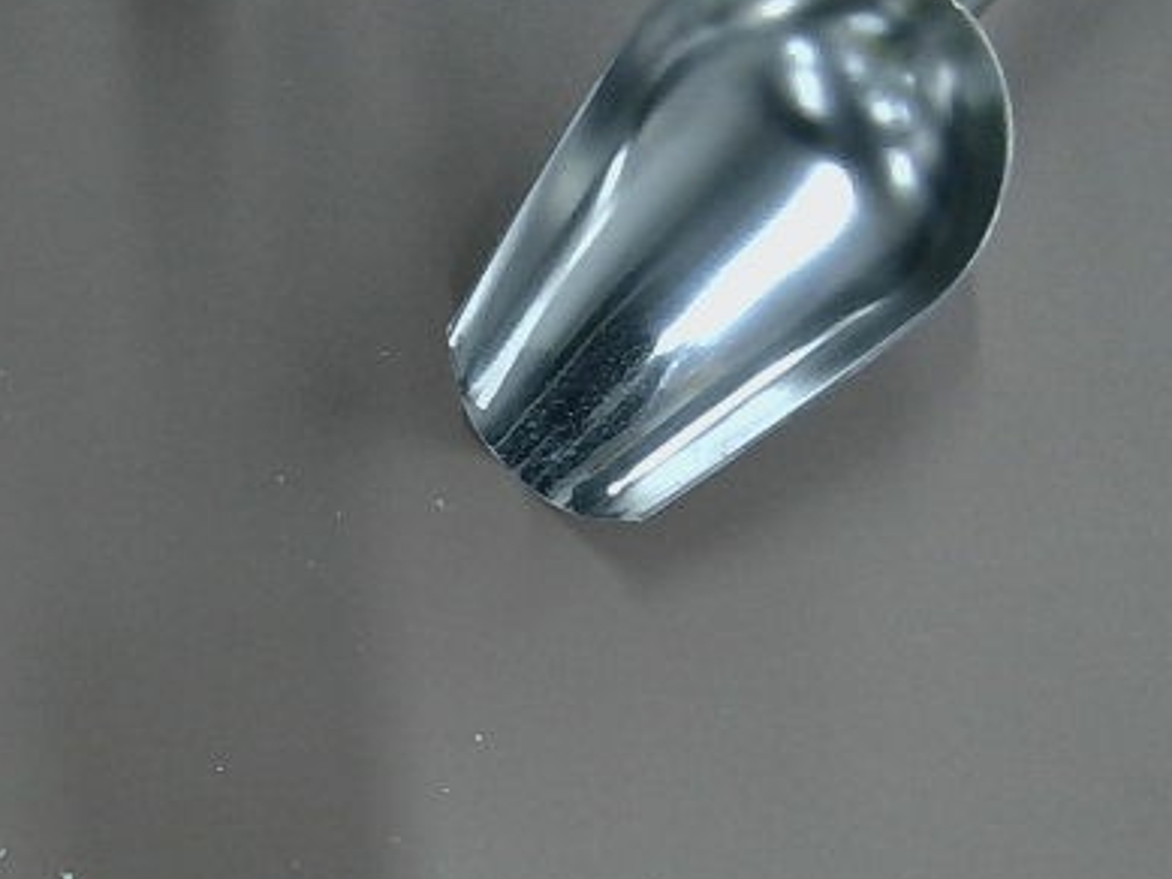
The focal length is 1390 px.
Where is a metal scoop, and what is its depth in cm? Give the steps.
Position in the image: (772, 179)
Opposite edges: (615, 57), (954, 282)
Span in the image = sqrt((954 - 615)**2 + (282 - 57)**2) = 407 px
Actual span ~ 9.7 cm
Depth = focal length * actual span / span in the image = 1390 * 9.7 / 407 = 33.1 cm
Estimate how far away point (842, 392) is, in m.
0.359
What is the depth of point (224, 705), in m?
0.373
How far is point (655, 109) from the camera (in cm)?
33.8
